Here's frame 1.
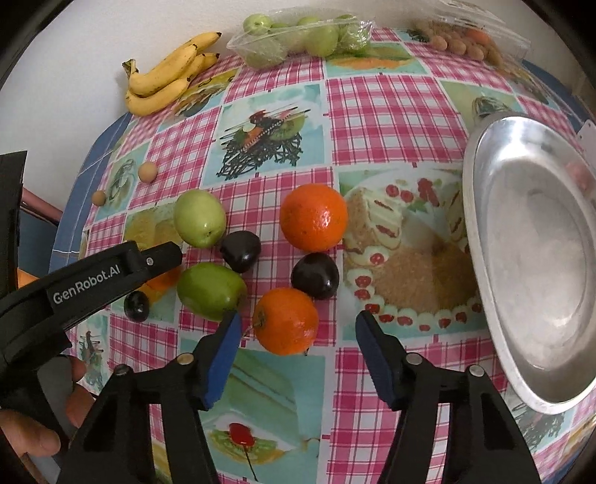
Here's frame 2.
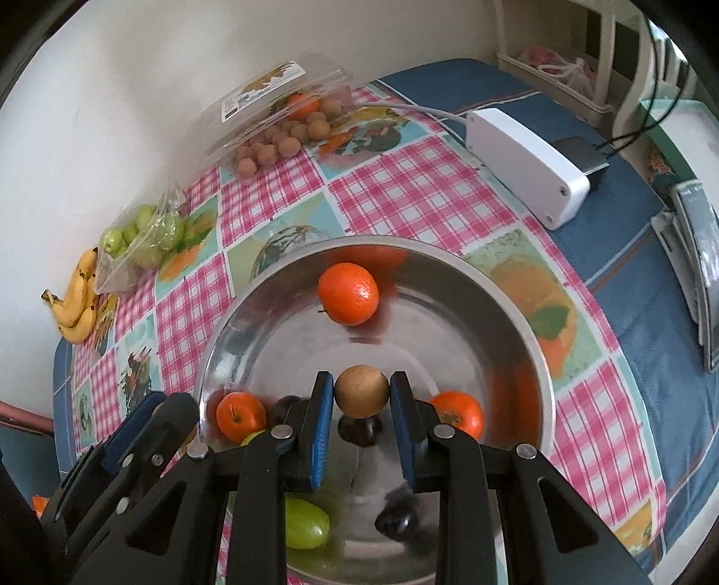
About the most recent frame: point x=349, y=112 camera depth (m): 0.276
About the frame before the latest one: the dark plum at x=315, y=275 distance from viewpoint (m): 0.125
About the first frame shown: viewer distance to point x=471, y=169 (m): 0.098
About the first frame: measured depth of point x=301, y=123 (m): 0.181
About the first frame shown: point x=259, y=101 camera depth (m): 0.206
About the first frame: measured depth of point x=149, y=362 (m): 0.161
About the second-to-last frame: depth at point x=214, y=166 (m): 0.196
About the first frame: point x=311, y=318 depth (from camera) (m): 0.112
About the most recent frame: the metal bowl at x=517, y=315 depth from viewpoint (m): 0.131
